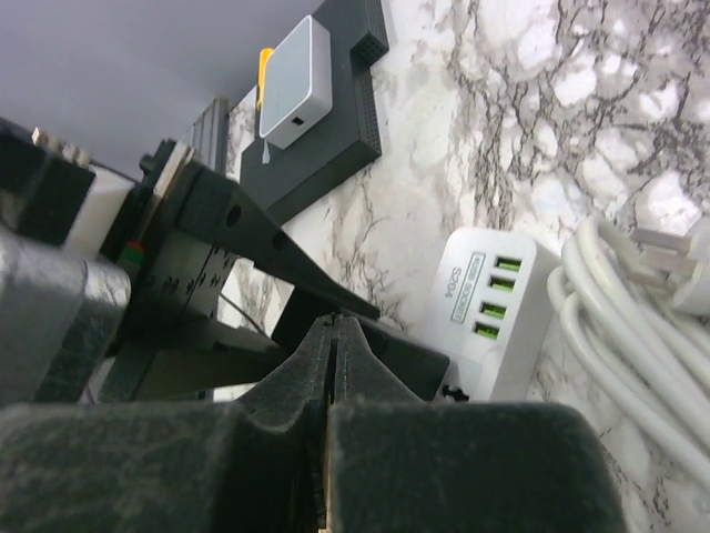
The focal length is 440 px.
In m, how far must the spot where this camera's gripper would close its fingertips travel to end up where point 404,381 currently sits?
0.047

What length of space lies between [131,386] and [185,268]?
4.7cm

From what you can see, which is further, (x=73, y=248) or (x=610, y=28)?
(x=610, y=28)

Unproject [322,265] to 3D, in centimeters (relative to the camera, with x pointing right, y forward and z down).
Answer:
(-2.8, 33.8, -0.3)

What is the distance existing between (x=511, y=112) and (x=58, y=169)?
0.239 meters

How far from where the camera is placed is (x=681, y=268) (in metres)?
0.148

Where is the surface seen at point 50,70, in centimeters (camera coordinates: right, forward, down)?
(-40.5, 56.4, -26.1)

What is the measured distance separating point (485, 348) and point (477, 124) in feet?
0.489

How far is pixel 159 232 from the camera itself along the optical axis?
0.433 feet

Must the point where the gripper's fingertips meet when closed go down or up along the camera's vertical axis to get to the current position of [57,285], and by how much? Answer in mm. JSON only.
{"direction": "up", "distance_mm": 17}

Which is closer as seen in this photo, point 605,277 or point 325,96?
point 605,277

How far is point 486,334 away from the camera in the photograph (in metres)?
0.192

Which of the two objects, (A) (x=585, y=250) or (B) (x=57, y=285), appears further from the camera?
(A) (x=585, y=250)

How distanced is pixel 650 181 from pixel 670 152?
0.015m

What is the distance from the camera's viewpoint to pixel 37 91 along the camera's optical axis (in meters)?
0.589

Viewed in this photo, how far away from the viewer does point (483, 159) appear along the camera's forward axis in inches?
10.19

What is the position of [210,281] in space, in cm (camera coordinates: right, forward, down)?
(-6.7, 19.6, 0.5)

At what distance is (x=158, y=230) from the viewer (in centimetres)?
13.2

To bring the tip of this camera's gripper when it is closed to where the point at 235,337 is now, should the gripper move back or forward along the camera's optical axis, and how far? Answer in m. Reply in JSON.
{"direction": "forward", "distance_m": 0.043}

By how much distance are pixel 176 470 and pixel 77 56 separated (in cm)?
68.9

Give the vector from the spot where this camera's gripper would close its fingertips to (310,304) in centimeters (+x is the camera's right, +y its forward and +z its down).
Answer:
(-1.7, 5.6, -0.3)

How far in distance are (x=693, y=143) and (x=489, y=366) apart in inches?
5.05

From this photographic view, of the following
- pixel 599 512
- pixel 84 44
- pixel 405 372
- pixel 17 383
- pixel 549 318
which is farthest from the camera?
pixel 84 44

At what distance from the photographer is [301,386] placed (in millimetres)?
85

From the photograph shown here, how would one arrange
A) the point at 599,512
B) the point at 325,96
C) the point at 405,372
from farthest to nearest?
the point at 325,96 → the point at 405,372 → the point at 599,512

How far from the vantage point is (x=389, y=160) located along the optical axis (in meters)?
0.318

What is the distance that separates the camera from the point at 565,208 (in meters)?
0.214
